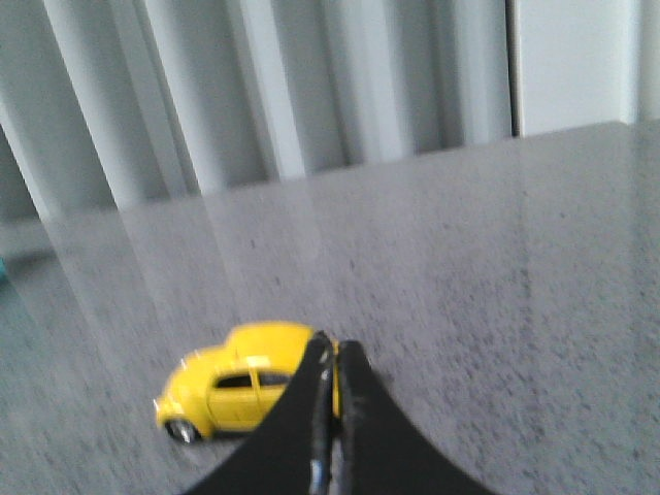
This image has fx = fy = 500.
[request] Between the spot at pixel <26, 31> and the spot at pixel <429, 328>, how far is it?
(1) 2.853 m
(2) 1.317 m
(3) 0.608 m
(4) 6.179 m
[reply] (3)
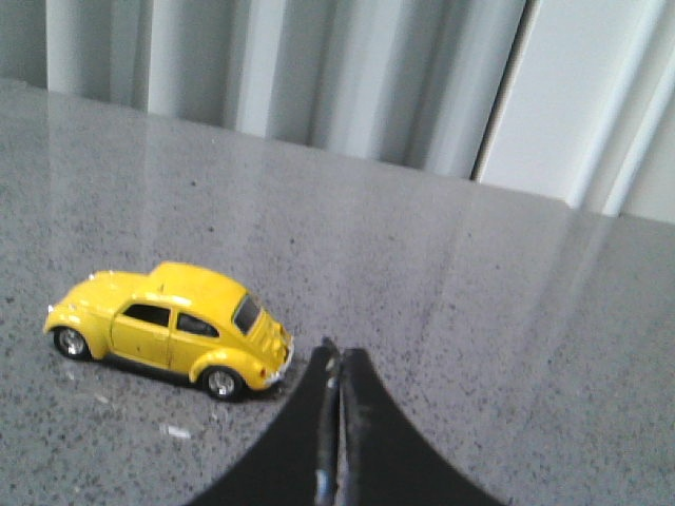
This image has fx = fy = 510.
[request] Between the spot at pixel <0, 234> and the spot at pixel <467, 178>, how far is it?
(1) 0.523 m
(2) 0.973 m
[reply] (1)
